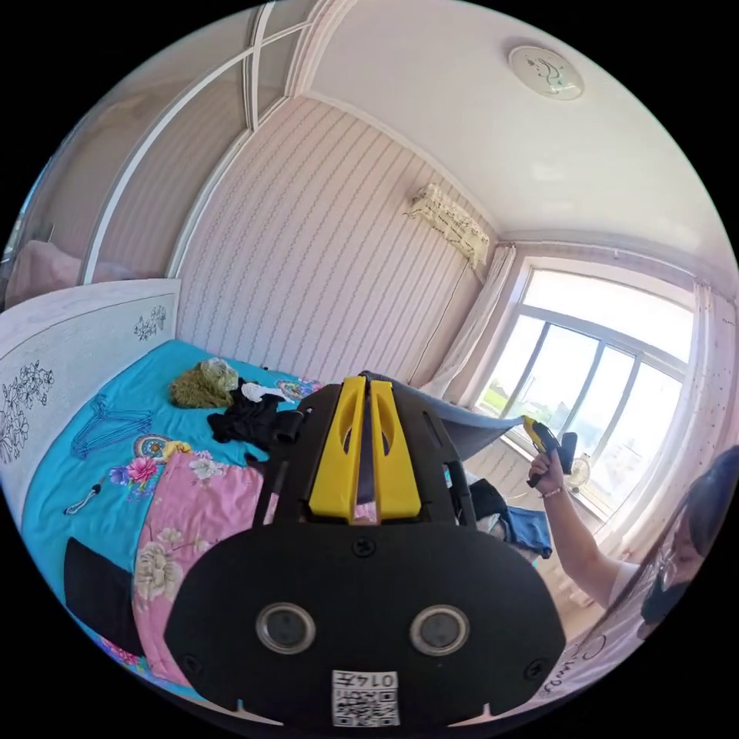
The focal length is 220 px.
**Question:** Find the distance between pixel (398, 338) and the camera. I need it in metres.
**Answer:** 2.23

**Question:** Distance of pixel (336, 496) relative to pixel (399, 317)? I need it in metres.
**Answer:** 2.19

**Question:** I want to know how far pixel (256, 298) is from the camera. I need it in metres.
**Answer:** 1.55

